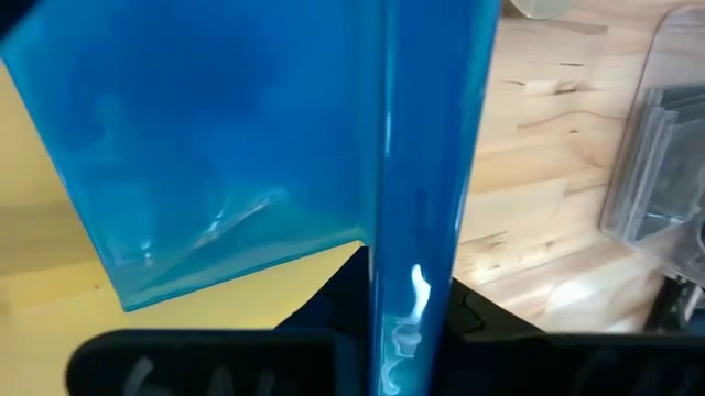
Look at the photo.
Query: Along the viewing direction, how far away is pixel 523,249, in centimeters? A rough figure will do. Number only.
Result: 35
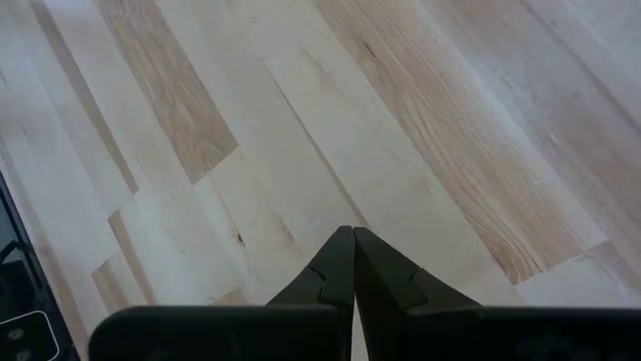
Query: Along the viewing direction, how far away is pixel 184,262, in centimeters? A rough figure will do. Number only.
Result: 23
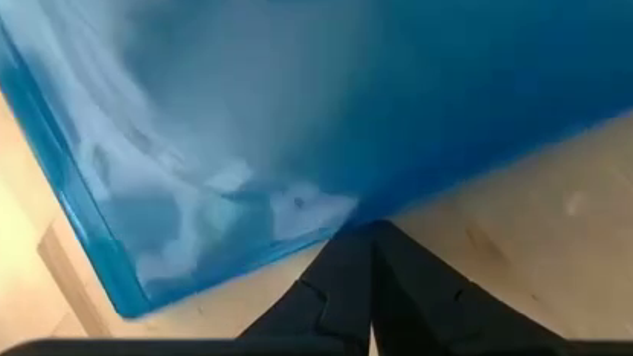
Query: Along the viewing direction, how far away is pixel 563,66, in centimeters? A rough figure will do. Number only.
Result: 8
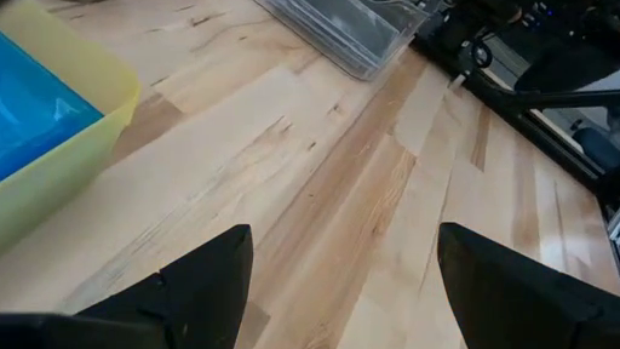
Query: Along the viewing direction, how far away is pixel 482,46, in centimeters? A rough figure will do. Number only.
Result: 65
